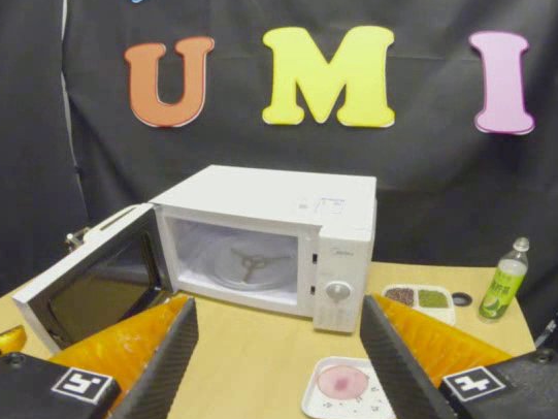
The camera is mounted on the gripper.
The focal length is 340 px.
The spot at 205,321 appears at a camera distance of 0.636 metres.
Relative to the camera, the spot at 476,169 sits at a depth of 0.758 metres.
From the spot at 205,321 to the spot at 409,124 it is 0.720 metres.
Along the camera's viewing axis, the spot at 409,124 is 0.776 metres out.
